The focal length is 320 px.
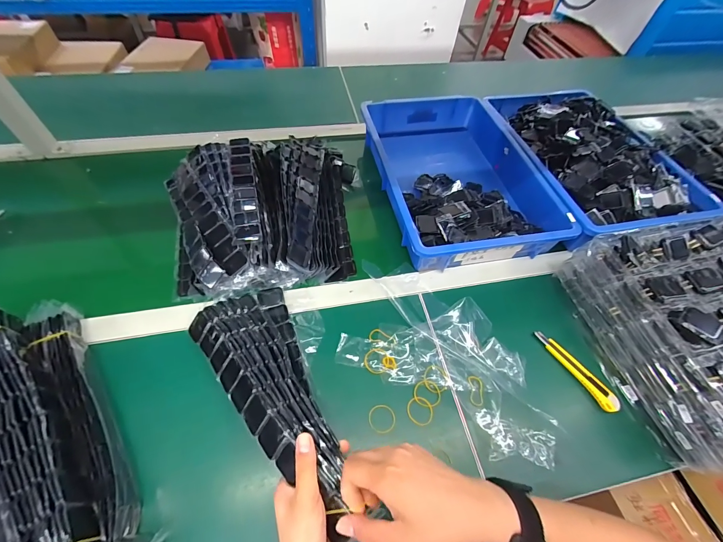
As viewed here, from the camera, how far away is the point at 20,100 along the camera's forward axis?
0.588 m

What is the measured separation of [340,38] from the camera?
48.09 inches

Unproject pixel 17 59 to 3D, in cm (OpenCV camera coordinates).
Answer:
(-130.0, -80.3, 120.5)

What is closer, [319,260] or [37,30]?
[319,260]

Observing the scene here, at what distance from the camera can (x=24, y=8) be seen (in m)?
0.976

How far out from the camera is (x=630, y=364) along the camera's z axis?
43.0cm

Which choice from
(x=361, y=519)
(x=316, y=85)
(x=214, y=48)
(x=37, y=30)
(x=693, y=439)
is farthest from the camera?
(x=214, y=48)

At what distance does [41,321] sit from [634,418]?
797 millimetres

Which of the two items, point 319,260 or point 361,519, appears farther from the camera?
point 319,260

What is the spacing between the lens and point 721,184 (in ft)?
2.134

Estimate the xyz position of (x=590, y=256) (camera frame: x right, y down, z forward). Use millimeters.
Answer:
(336, -21, 468)

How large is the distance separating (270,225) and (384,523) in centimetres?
41.1

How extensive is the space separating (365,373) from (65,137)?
2.665 feet

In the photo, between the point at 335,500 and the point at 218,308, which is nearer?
the point at 335,500

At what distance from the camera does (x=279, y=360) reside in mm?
415

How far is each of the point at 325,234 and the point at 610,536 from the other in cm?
48.5

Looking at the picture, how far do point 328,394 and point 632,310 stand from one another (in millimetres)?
419

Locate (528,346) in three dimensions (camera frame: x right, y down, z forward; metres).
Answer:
(0.307, 0.138, 0.584)

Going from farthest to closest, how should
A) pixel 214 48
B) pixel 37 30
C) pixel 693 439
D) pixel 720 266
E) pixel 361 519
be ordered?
pixel 214 48 → pixel 37 30 → pixel 720 266 → pixel 693 439 → pixel 361 519

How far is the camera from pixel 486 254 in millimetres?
539

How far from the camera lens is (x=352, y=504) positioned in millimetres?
287

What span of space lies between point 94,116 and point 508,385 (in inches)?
40.02

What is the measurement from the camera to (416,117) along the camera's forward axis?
75.7cm
